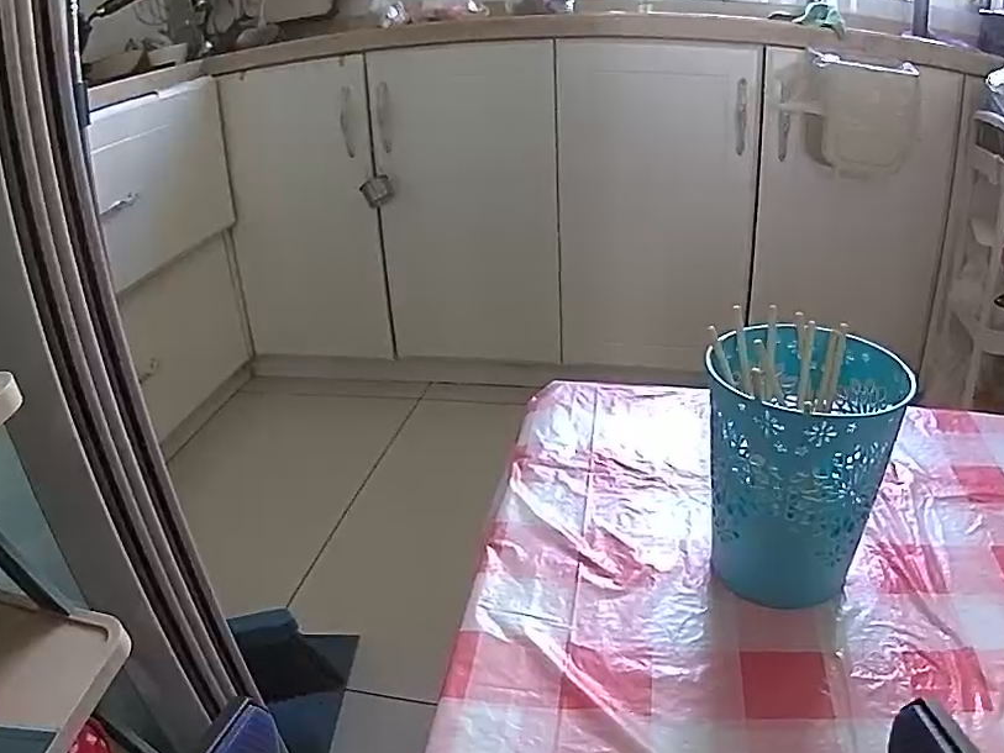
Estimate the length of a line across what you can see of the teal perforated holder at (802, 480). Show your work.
Real size ≈ 10.8 cm
Edges: (711, 472), (883, 472)
Size in the image = 883 - 711 = 172 px
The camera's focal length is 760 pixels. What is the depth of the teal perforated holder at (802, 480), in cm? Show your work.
Distance = focal length * real size / size in the image = 760 * 10.8 / 172 = 47.7 cm
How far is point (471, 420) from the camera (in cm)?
153.1
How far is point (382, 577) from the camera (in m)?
1.167
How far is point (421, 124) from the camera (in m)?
1.302
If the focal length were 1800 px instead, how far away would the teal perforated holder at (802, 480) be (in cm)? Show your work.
Distance = focal length * real size / size in the image = 1800 * 10.8 / 172 = 113.0 cm
